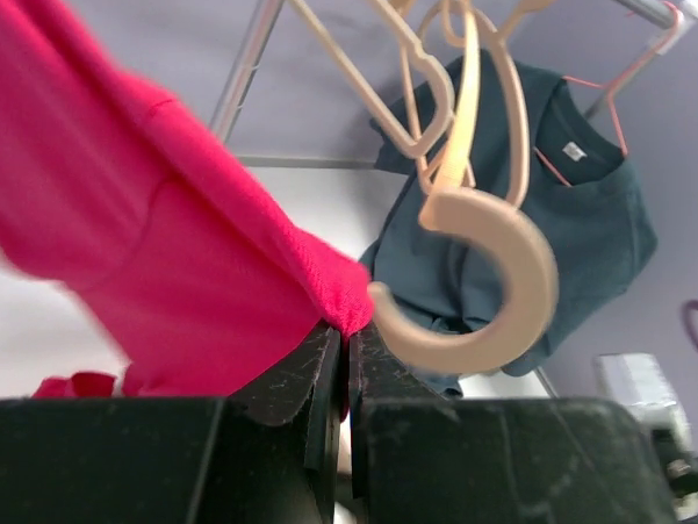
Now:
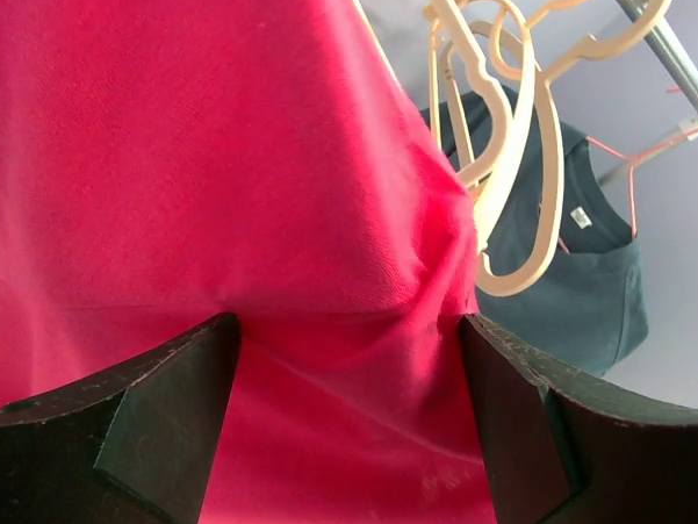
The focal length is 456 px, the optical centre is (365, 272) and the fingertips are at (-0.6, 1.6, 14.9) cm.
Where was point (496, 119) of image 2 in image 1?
[439, 90]
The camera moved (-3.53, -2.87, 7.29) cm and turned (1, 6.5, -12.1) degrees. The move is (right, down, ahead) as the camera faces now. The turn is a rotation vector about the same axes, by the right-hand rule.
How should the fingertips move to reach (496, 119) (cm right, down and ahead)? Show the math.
In image 1: (439, 90)
Lens distortion: small
Corrected for the turn = (439, 90) rotated by (-1, -6.5, 12.1) degrees = (421, 116)
Shift in x = 421 − 496 = -75 px
Pixels from centre = 421 − 365 = 56 px
Depth = (focal length × move right − pixels from centre × move ahead) / shift = (456 × (-3.53) − 56 × 7.29) / (-75) = (-1609.68 − 408.24) / (-75) = -2017.92 / (-75) = 26.9 cm
Right of the camera = (x − centre x) × depth / focal length = (496 − 365) × 26.9 / 456 = 7.7 cm
Down from the camera = (y − centre y) × depth / focal length = (119 − 272) × 26.9 / 456 = -9.0 cm
Offset = (right, down, depth) − fingertips = (7.7, -9.0, 26.9) − (-0.6, 1.6, 14.9) = (8.3, -10.6, 12.0) cm
Between the fingers? no
